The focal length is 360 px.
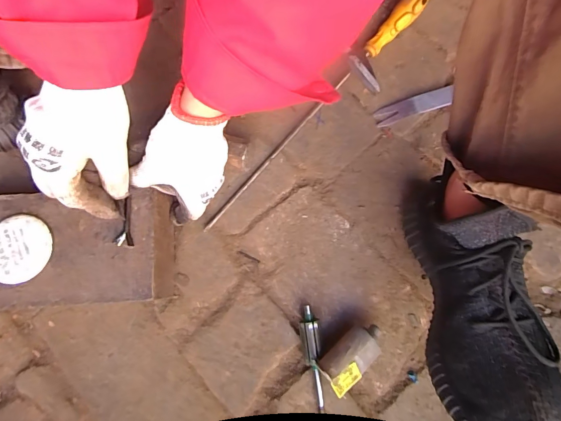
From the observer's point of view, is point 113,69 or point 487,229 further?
point 113,69

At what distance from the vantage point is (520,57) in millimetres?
206

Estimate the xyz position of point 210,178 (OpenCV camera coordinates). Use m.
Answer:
(-0.068, -0.032, 0.364)

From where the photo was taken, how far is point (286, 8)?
0.737 feet

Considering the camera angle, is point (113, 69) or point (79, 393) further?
point (79, 393)

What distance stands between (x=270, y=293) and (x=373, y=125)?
23.7 cm

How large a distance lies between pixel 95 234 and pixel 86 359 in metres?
0.147

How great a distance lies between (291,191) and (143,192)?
0.536 ft

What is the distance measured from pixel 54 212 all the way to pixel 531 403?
0.453 metres

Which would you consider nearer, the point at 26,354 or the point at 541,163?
the point at 541,163

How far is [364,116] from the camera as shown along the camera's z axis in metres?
0.442

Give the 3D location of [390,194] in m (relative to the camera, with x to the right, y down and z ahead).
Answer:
(0.133, -0.019, 0.427)

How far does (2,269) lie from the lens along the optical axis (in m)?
0.376

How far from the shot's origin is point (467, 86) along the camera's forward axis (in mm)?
258

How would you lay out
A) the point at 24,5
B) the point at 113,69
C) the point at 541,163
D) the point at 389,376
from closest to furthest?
the point at 541,163 < the point at 24,5 < the point at 113,69 < the point at 389,376

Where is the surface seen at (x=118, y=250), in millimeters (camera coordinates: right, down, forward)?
(-164, 41, 382)

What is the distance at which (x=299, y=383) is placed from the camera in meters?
0.392

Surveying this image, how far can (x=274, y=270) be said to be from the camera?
419 millimetres

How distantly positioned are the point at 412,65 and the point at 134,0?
32.1 centimetres

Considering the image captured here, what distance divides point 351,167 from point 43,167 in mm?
307

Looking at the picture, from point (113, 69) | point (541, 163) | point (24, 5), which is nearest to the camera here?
point (541, 163)

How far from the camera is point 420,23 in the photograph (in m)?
0.456

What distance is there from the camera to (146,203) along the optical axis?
391 millimetres
